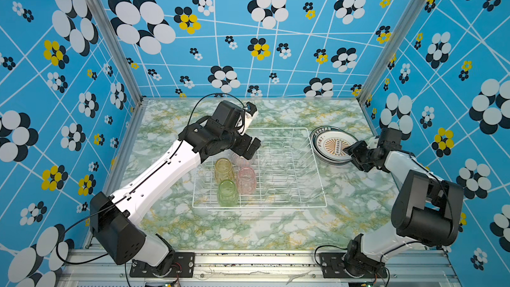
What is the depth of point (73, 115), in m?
0.781
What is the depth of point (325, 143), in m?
1.011
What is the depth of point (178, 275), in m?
0.730
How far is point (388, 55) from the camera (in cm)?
101.9
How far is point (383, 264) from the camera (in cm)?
62.4
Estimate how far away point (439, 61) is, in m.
0.792
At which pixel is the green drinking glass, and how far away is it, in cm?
(228, 196), 79.1 cm
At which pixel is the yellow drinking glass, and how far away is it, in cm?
(224, 170), 84.3 cm
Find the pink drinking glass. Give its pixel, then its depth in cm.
(246, 180), 82.9 cm
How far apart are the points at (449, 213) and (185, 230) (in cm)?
73.1
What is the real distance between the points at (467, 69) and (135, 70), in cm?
125.5
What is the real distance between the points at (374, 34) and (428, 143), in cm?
48.1
